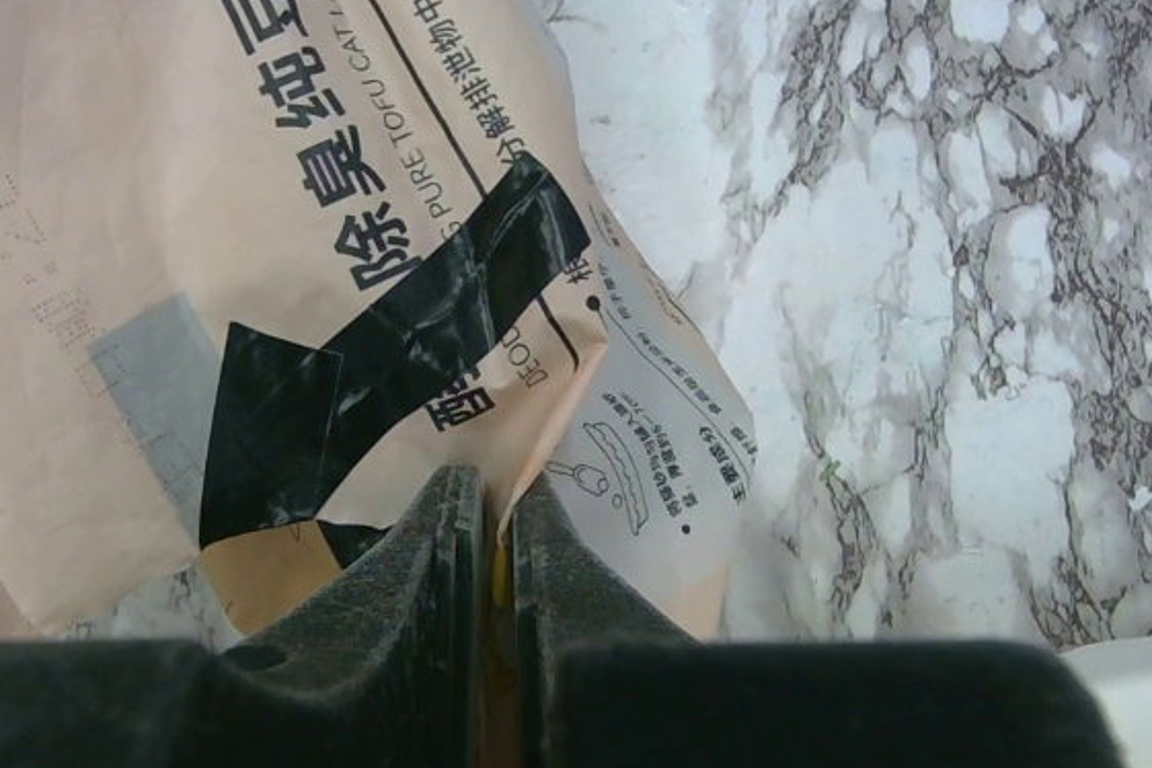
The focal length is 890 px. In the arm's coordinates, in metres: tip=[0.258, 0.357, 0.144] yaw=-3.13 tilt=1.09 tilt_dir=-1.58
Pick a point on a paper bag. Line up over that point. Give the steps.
Paper bag: at (146, 251)
Spot straight below the gripper: (503, 527)
Gap right in the image ≈ -0.052 m
Gap up in the image ≈ 0.033 m
Image right, in the arm's axes = (cos(yaw), sin(yaw)) = (cos(-3.13), sin(-3.13)) = (-1.000, -0.012)
Image up, in the arm's axes = (-sin(yaw), cos(yaw)) = (0.012, -1.000)
Move = gap right * image right + gap up * image up = -0.052 * (-1.000, -0.012) + 0.033 * (0.012, -1.000) = (0.052, -0.032) m
Target = tip + move = (0.258, 0.357) + (0.052, -0.032) = (0.310, 0.325) m
Length of the move = sqrt(0.052^2 + (-0.032)^2) = 0.061 m
Lined up already (within 0.02 m)? 0.061 >= 0.02, so no
